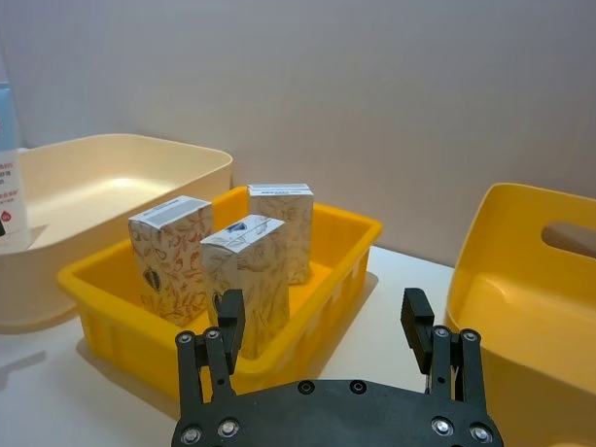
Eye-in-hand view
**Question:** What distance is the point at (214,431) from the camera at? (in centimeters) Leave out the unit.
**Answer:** 10.9

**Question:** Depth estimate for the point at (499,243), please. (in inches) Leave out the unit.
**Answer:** 16.4

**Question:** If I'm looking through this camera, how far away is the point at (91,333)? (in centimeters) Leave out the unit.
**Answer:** 28.5

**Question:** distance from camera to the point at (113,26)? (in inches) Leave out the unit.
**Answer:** 22.5

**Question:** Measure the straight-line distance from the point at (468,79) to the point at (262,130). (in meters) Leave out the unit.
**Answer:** 0.260

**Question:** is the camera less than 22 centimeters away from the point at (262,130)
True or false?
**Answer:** false

